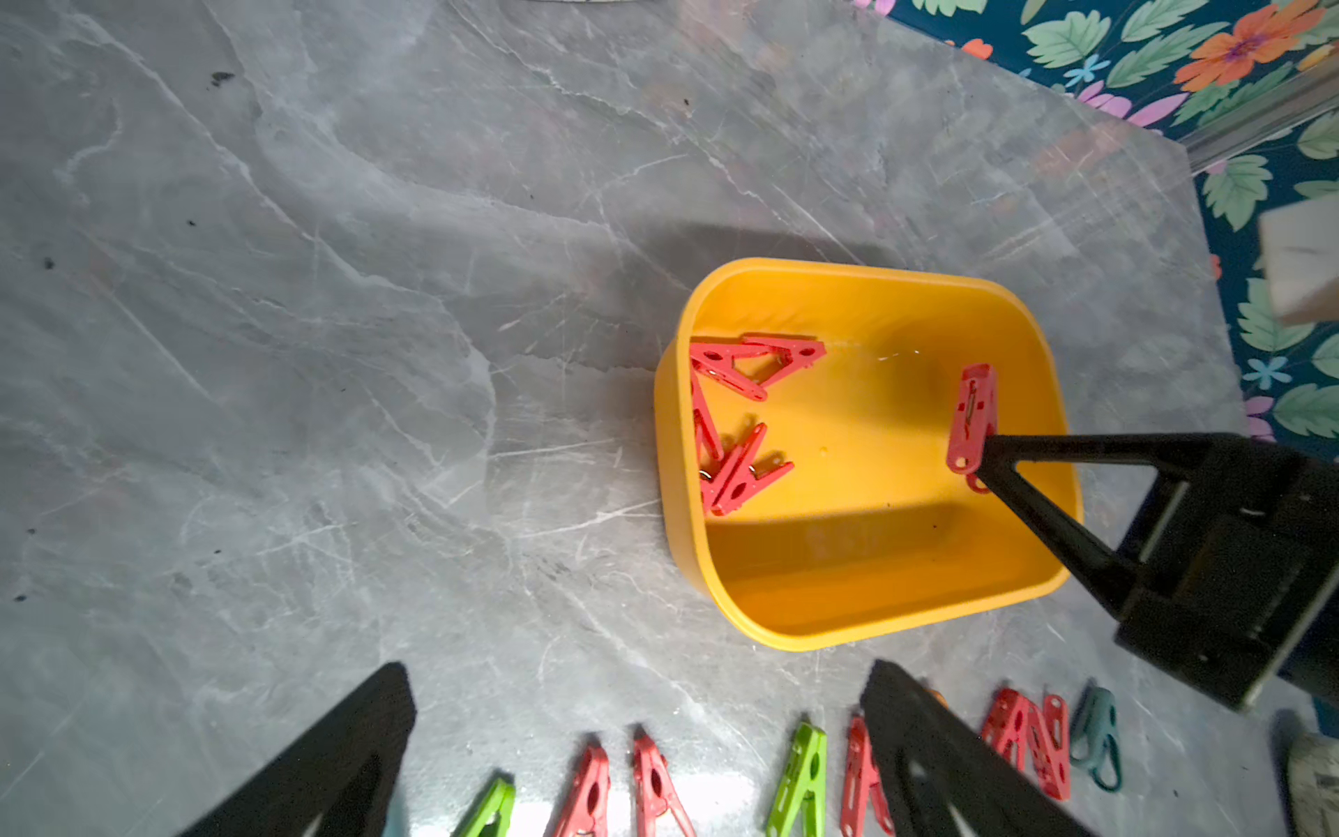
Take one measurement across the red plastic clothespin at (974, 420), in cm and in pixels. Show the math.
Physical span: about 4.7 cm
Opposite edges: (967, 481), (981, 364)
Span in pixels = sqrt((981 - 967)^2 + (481 - 364)^2) = 118 px
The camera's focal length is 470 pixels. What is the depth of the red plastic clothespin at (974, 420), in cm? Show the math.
Distance = focal length * physical span / span in pixels = 470 * 4.7 / 118 = 18.7 cm
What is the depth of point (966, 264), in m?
0.372
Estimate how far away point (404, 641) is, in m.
0.203
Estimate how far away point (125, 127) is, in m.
0.203
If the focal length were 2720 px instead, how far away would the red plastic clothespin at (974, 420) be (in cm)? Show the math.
Distance = focal length * physical span / span in pixels = 2720 * 4.7 / 118 = 108.3 cm
